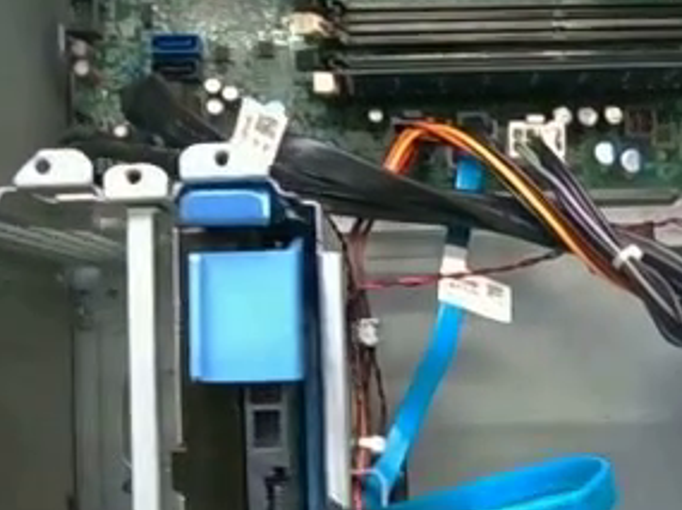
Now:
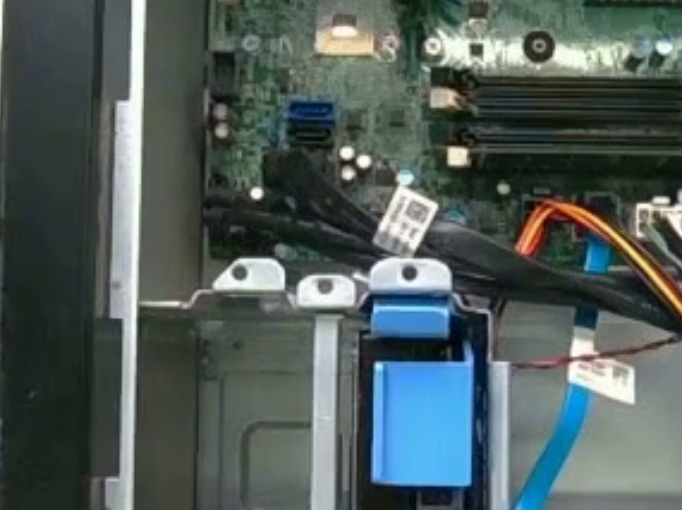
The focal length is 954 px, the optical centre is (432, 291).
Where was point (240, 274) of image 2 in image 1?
[43, 167]
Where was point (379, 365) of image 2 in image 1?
[195, 256]
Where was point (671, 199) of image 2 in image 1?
[546, 118]
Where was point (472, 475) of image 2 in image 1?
[300, 368]
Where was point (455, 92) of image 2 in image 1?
[321, 17]
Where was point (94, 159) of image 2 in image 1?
out of view
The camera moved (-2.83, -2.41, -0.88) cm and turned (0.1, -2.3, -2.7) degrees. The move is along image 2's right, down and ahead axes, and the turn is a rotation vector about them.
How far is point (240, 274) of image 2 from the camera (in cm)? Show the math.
Match in image 1: (43, 167)
Lens distortion: small
Without the rotation = (43, 167) rotated by (-0.1, 2.3, 2.7) degrees = (93, 154)
Disparity in x = 93 - 240 = -147 px
Pixels from centre = 93 - 432 = -339 px
Depth = (focal length * move right - pixels from centre * move ahead) / disparity = (954 * (-2.83) - (-339) * (-0.88)) / (-147) = (-2699.82 - 298.32) / (-147) = -2998.14 / (-147) = 20.4 cm
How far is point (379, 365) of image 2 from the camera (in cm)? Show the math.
Match in image 1: (195, 256)
Lens distortion: small
Without the rotation = (195, 256) rotated by (-0.1, 2.3, 2.7) degrees = (237, 248)
Disparity in x = 237 - 379 = -142 px
Pixels from centre = 237 - 432 = -195 px
Depth = (focal length * move right - pixels from centre * move ahead) / disparity = (954 * (-2.83) - (-195) * (-0.88)) / (-142) = (-2699.82 - 171.6) / (-142) = -2871.42 / (-142) = 20.2 cm
